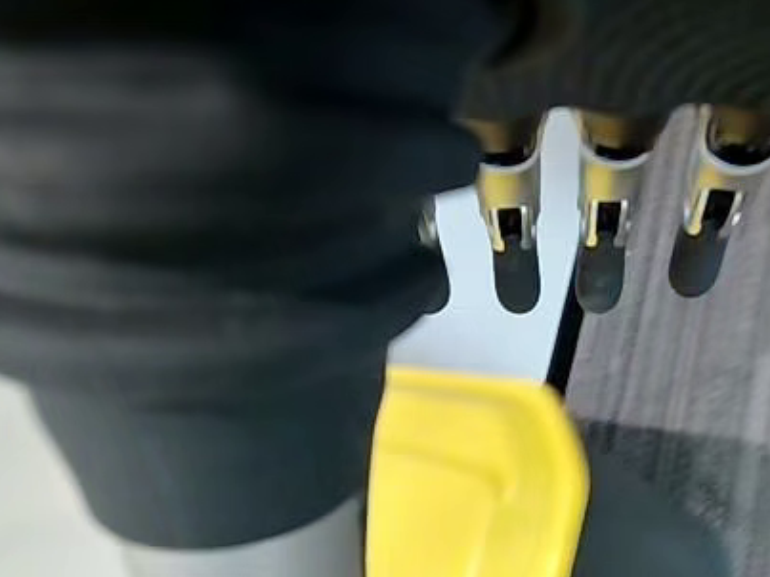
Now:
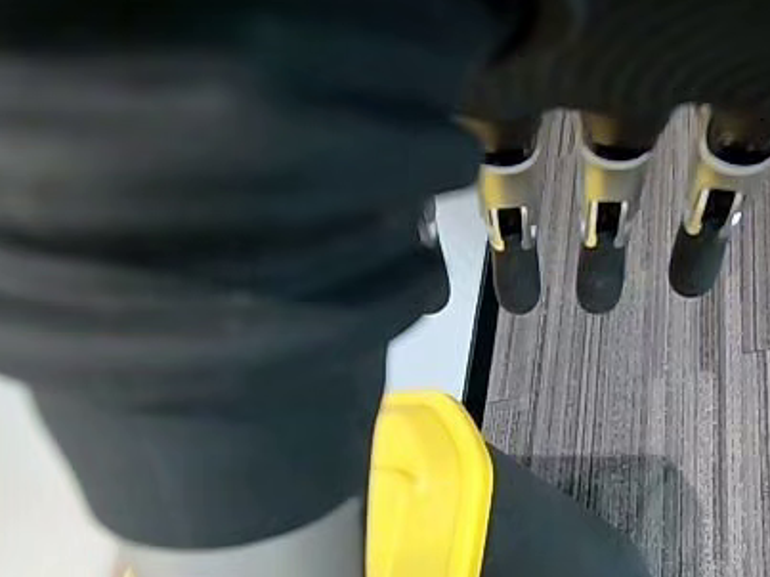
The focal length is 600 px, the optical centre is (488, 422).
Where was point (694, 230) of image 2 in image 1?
on the gripper
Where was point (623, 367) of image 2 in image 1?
[730, 339]
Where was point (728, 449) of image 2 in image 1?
out of view
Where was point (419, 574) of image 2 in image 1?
out of view
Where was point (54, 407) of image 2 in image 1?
on the gripper
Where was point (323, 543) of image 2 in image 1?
on the gripper
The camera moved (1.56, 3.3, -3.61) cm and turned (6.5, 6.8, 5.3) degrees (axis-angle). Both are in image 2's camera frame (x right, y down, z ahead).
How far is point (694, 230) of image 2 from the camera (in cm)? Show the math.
Same point in image 1: it moves with the camera, so can't triangulate
Estimated depth ≈ 16.2 cm
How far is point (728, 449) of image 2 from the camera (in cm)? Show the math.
Same point in image 1: out of view, so can't triangulate
Estimated depth ≈ 67.3 cm
